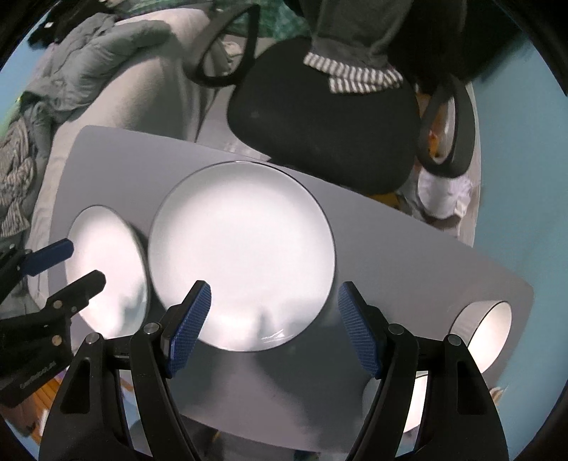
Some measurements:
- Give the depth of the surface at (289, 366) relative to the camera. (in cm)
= 21.9
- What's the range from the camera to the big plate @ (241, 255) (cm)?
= 20.4
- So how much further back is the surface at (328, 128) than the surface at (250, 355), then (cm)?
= 20.9
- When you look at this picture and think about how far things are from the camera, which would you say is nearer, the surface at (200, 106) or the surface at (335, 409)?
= surface at (335, 409)
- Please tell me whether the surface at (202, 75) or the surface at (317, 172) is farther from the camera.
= surface at (317, 172)
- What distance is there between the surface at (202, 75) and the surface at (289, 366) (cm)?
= 50.0
